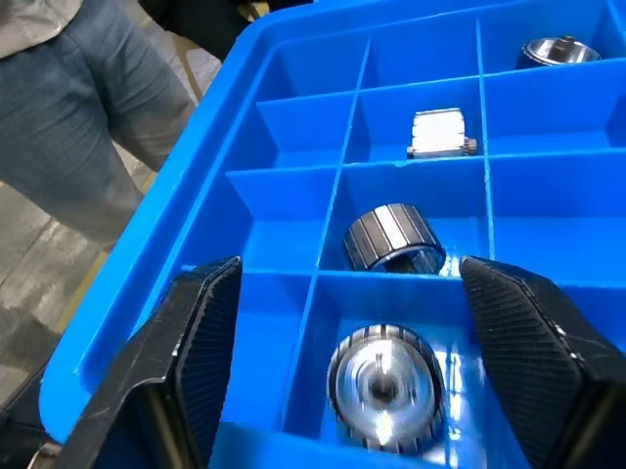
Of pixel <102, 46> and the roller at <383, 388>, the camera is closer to the roller at <383, 388>.
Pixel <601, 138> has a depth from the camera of 162 mm.
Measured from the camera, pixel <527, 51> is 167 mm away.
